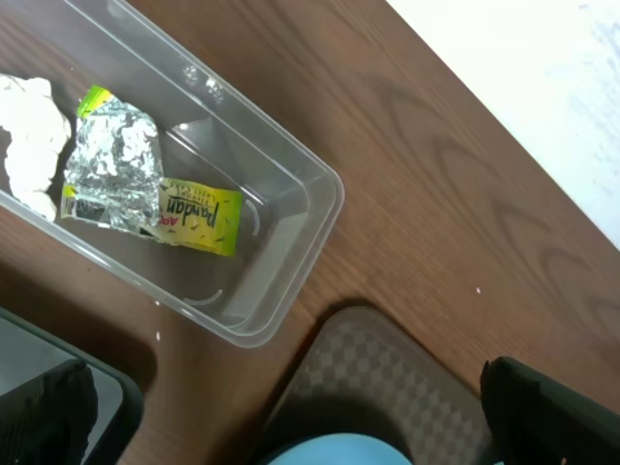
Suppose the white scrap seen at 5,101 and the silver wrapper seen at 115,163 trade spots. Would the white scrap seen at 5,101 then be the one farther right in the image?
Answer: Yes
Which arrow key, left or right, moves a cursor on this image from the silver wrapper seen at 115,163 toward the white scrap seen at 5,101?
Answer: Left
